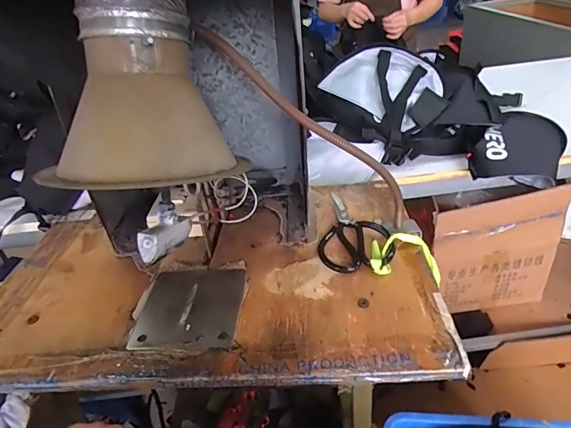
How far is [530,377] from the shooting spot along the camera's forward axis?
3.898 ft

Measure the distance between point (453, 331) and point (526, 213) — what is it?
0.73 meters

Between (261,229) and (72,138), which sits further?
(261,229)

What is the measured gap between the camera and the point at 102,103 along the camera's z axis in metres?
0.39

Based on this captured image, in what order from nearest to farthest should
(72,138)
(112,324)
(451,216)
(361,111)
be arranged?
1. (72,138)
2. (112,324)
3. (361,111)
4. (451,216)

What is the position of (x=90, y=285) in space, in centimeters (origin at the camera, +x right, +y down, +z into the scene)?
(-27.5, 10.1, 56.6)

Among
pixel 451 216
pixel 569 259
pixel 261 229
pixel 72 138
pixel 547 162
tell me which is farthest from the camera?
pixel 569 259

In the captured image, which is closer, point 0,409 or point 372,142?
point 0,409

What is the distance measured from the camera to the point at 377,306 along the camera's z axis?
485 millimetres

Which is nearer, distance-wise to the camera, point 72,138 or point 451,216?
point 72,138

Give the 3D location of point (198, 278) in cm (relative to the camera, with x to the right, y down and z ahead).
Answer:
(-12.0, 9.0, 55.5)

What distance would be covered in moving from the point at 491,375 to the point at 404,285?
2.989ft

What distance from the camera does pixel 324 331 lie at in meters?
0.46

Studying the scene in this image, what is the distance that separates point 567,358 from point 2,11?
1.51 meters

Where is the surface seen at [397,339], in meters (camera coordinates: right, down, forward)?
(0.123, 0.138, 0.442)

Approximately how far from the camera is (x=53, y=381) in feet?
1.45

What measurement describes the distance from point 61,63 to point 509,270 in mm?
1165

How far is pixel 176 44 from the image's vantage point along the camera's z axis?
16.01 inches

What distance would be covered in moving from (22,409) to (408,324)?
0.49 metres

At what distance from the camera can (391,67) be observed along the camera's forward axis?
86.3 centimetres

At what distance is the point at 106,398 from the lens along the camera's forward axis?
3.689ft

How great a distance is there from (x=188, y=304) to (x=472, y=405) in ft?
3.32

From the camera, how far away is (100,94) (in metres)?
0.39
